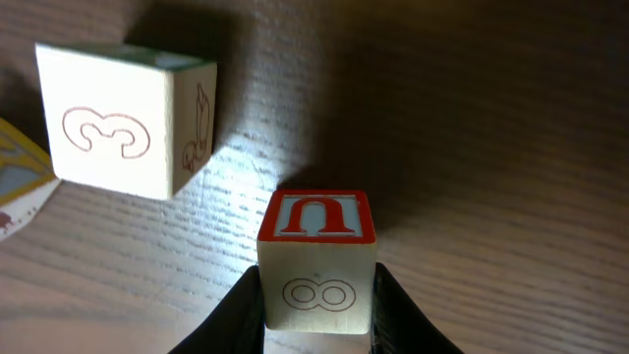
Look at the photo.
[request] How wide should I open the fingers to get around the block at pixel (317, 234), in cm?
[reply] 2.9 centimeters
